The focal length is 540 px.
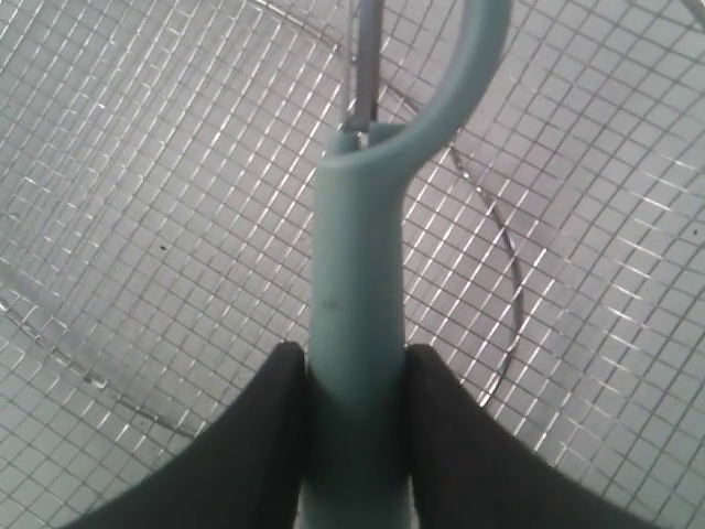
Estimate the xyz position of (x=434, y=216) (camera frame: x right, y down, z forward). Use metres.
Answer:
(0.025, -0.007, 0.162)

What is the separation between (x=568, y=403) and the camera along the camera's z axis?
0.159 m

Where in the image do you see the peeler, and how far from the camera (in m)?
[358, 243], 0.102 m

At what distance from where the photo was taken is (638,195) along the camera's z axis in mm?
161

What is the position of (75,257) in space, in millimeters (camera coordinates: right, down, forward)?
(-86, 5, 171)

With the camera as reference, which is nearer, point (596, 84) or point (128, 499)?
point (128, 499)

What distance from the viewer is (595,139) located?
15.6 centimetres

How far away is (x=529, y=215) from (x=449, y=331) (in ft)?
0.133

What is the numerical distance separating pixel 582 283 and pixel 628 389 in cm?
3.4

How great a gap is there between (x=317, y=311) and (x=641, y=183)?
0.112 metres

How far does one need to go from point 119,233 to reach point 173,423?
0.061m

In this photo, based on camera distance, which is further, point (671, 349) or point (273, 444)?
point (671, 349)

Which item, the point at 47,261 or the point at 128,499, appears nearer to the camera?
the point at 128,499

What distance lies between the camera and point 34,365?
0.545 ft

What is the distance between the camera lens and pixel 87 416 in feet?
0.537

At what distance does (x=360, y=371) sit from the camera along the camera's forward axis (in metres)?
0.100

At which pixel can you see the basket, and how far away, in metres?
(132, 165), 0.172 metres

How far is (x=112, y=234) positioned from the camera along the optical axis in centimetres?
17.1

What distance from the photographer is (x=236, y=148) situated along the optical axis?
16.9 centimetres
